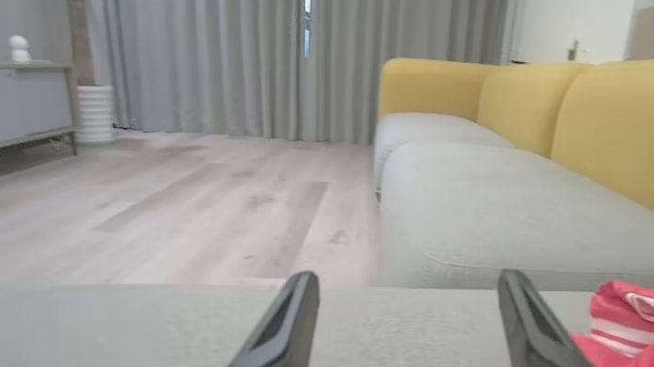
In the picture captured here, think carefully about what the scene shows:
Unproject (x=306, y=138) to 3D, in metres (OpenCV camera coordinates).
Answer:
(-0.146, -0.342, 3.739)

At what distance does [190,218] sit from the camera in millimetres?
1802

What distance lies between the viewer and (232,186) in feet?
7.484

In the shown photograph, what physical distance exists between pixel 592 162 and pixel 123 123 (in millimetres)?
3466

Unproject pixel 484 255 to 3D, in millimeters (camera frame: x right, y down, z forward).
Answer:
(226, 102, 628)

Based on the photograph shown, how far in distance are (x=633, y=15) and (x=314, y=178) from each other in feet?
5.287

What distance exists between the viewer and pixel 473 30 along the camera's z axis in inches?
136.39

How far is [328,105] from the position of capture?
3680 millimetres

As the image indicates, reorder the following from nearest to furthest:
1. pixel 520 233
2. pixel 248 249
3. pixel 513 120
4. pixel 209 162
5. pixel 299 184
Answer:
pixel 520 233, pixel 248 249, pixel 513 120, pixel 299 184, pixel 209 162

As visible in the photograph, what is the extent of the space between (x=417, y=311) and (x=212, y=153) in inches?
108.69

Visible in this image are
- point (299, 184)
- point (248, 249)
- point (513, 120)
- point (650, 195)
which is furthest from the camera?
point (299, 184)

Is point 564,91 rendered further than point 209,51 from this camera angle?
No

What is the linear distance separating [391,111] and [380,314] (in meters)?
2.533

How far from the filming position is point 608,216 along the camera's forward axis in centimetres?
76.3

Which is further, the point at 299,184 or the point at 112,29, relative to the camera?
the point at 112,29

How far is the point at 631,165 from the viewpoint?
1043mm

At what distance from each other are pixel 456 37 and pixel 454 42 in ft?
0.116

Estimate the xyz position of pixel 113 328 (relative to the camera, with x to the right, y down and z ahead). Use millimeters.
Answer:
(-167, 114, 374)

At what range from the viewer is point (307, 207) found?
1.985m

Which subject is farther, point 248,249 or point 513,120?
point 513,120

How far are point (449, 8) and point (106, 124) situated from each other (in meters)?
2.463

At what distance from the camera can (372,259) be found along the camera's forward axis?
1449 millimetres

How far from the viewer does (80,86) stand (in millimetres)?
3122
